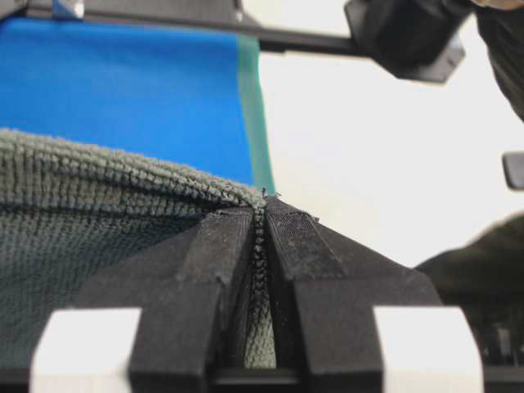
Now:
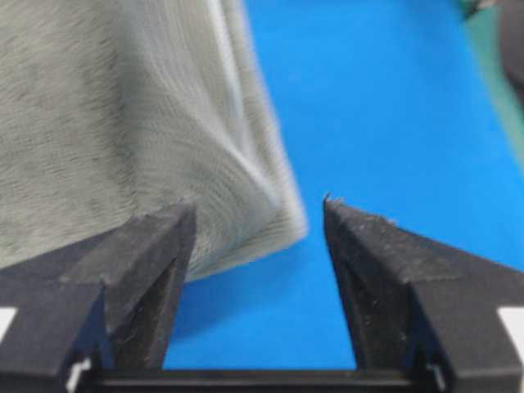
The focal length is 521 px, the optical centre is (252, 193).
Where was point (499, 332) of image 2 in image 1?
on the gripper
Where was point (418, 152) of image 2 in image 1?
out of view
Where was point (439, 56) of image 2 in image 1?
out of view
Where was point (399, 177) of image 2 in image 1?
out of view
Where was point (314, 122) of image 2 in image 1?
out of view
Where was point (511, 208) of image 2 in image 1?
out of view
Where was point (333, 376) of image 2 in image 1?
on the gripper
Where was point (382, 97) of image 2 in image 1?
out of view
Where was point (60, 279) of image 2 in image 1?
on the gripper
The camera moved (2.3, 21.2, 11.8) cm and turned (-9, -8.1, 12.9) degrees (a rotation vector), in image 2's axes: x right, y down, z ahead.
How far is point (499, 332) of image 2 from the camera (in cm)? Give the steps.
In image 1: it moves with the camera, so can't triangulate
Depth ≈ 7.0 cm
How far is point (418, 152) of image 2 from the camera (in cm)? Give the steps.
In image 1: out of view, so can't triangulate
Depth ≈ 22.3 cm
